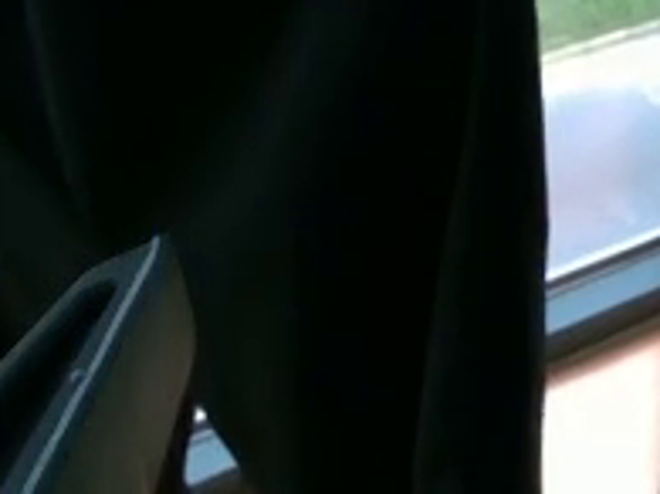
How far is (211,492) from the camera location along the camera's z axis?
1457 mm

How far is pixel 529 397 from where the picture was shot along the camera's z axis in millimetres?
526

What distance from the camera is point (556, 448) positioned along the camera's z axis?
148.6cm

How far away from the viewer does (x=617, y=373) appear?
1593 millimetres
